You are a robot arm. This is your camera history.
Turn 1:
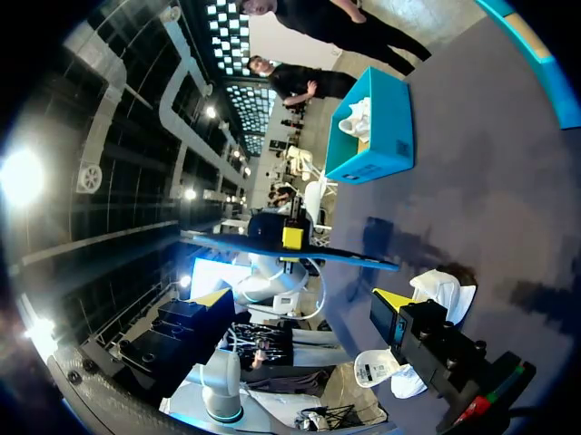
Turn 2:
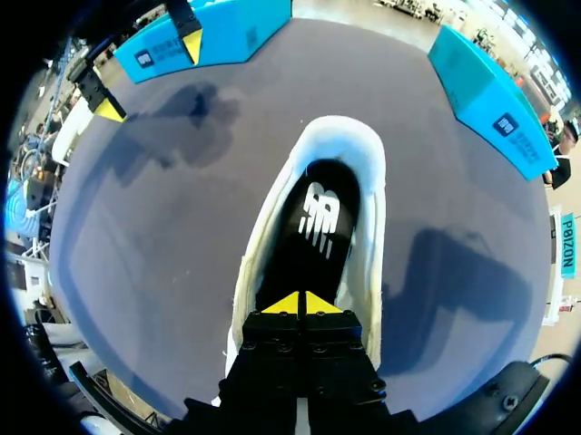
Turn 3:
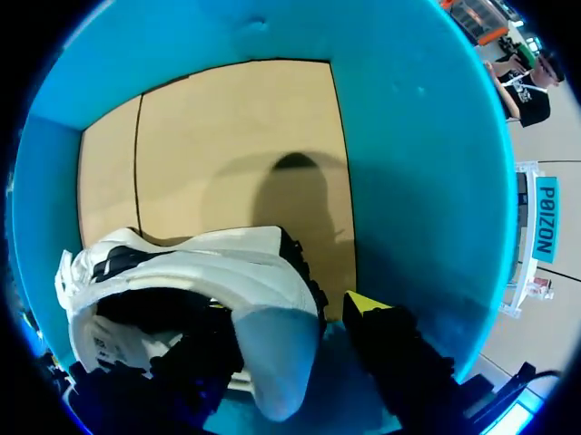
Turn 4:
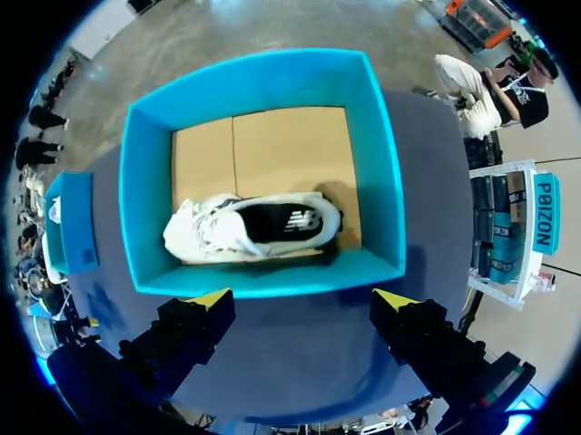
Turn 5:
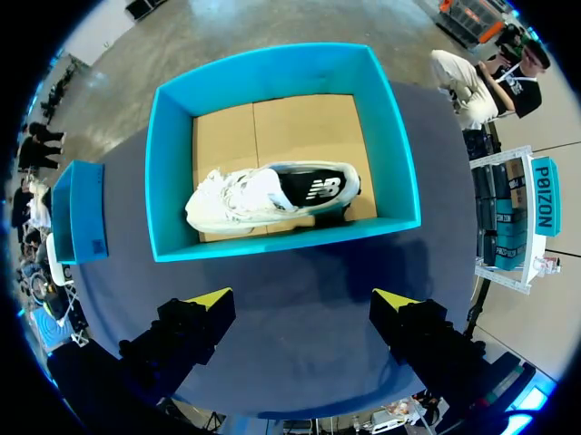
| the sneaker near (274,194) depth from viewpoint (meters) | 0.2 |
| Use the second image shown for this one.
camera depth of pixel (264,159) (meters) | 0.2 |
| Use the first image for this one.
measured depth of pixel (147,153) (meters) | 3.4 |
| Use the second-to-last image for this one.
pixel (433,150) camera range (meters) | 0.3 |
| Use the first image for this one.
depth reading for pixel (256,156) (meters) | 7.0 |
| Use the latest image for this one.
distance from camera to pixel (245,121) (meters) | 0.3 |
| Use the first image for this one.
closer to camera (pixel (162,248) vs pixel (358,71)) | pixel (358,71) |
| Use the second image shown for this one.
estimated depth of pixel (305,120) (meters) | 0.2 |
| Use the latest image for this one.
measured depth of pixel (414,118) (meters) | 0.3 |
